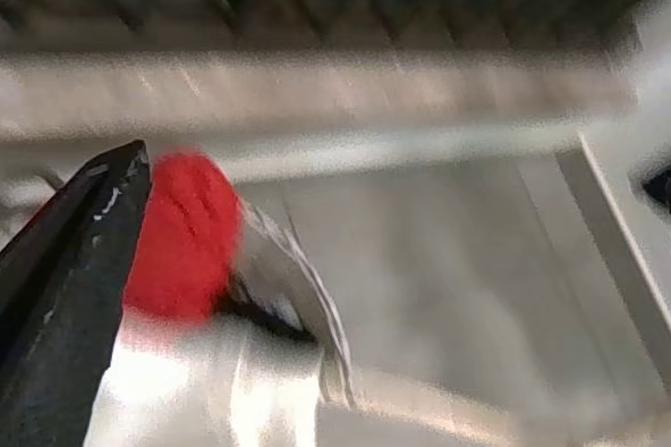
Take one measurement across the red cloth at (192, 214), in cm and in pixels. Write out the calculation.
Actual size ≈ 16.5 cm
Edges: (170, 318), (205, 157)
Apparent size = √((205 - 170)² + (318 - 157)²) = 165 px
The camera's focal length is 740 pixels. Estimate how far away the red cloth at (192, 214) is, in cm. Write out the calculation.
Distance from the camera = focal length · actual size / apparent size = 740 · 16.5 / 165 = 74.0 cm
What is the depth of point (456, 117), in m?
1.154
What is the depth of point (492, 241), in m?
1.465
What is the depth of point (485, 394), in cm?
129.2
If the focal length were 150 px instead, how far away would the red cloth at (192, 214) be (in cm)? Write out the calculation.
Distance from the camera = focal length · actual size / apparent size = 150 · 16.5 / 165 = 15.0 cm
